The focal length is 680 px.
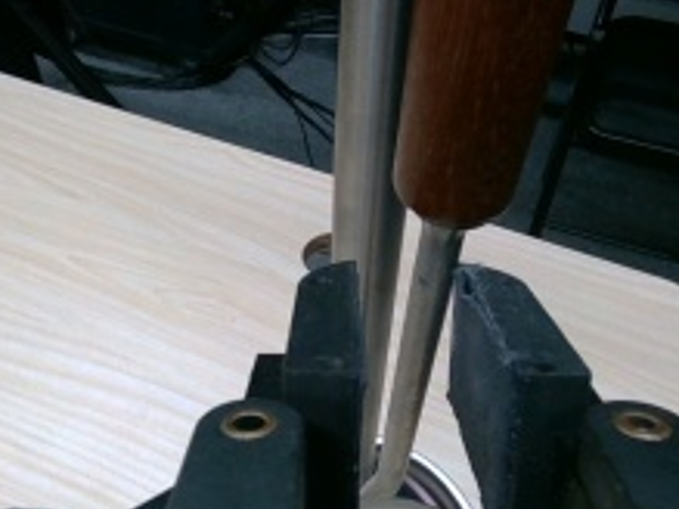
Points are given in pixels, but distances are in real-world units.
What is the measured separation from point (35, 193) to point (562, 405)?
0.526m

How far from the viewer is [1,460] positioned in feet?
1.204

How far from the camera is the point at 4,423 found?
38.3 centimetres

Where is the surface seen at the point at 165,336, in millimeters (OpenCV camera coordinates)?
(-111, 53, 432)

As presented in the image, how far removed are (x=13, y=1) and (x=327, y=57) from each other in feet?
2.705

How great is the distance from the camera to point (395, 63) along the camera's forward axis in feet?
0.448

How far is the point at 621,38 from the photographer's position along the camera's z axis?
3.768 feet

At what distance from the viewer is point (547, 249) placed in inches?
19.79

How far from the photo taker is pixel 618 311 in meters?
0.460

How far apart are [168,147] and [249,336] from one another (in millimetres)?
220

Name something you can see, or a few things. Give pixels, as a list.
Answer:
- wooden handle [488, 48]

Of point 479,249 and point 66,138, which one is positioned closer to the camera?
point 479,249

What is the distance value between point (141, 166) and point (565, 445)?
0.526m

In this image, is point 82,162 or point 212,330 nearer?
point 212,330

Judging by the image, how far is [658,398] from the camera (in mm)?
410

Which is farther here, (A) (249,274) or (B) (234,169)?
(B) (234,169)

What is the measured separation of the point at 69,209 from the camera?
1.693 feet

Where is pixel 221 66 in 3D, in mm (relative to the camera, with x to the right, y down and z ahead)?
(-315, -502, 1828)
